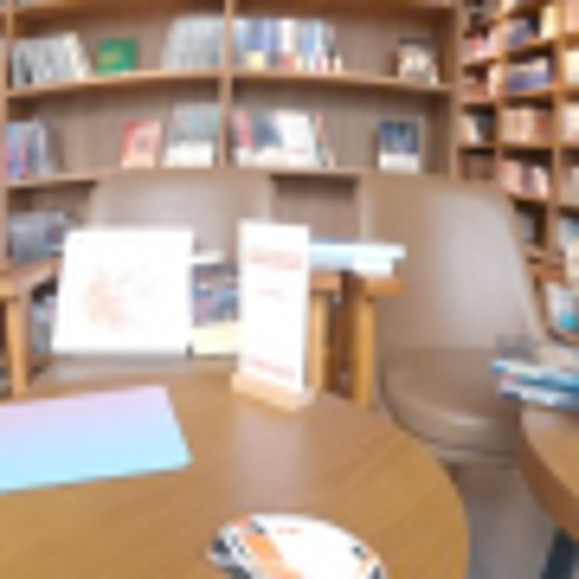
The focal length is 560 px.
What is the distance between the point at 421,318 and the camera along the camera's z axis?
4.190ft

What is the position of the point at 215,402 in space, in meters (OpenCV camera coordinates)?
(-0.089, 0.131, 0.659)

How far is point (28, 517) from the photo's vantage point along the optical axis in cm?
41.2

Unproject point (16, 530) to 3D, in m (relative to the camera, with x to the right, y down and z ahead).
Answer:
(-0.230, 0.183, 0.394)

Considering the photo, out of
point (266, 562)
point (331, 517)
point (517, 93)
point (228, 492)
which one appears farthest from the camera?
point (517, 93)

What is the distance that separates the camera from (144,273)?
3.909 feet

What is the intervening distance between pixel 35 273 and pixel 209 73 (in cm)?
121.9

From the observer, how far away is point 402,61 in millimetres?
2092

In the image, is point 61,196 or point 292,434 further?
point 61,196

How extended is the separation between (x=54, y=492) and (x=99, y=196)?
3.080 ft

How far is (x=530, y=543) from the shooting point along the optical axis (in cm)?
117.0

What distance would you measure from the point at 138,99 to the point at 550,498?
220.5 centimetres

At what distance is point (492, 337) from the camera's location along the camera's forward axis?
1295mm

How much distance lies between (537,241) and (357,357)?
2.99 m

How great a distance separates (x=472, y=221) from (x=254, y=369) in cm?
85.6

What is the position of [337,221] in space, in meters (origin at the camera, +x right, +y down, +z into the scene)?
(0.202, -0.297, 2.418)

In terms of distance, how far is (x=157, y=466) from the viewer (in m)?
0.51

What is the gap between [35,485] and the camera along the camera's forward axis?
0.46 meters

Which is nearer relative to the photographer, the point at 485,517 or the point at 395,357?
the point at 395,357

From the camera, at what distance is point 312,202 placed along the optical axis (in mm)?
2384

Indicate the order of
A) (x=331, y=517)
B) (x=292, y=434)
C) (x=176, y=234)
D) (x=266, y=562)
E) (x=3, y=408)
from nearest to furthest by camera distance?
(x=266, y=562), (x=331, y=517), (x=292, y=434), (x=3, y=408), (x=176, y=234)

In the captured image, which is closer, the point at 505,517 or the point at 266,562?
the point at 266,562

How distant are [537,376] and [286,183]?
5.816 ft
